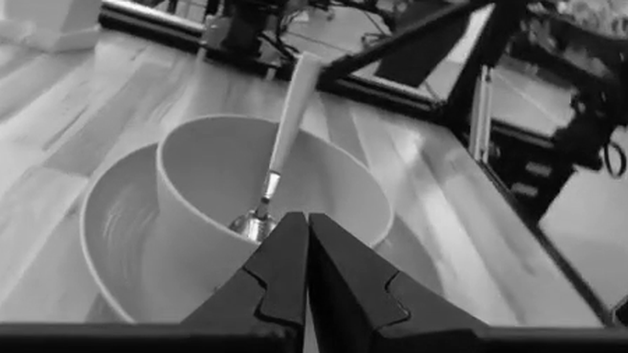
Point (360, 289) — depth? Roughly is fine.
The range from the camera to point (360, 289) is 69 mm.
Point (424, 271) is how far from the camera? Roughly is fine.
The depth of point (424, 271) is 350 mm.
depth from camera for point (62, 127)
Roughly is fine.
Relative to the camera, point (62, 127) sits at a depth of 391 mm.
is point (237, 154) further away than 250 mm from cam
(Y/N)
Y
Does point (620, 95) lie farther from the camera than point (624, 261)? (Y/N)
N
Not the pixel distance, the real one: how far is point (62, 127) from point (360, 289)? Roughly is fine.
The 3D distance between point (62, 127) and point (360, 289) comes to 404 mm.
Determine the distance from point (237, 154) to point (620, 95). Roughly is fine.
Point (620, 95) lies at a distance from point (237, 154) of about 688 mm.
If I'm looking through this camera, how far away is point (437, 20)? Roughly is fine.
Along the camera's viewing axis, point (437, 20) is 690 mm out.
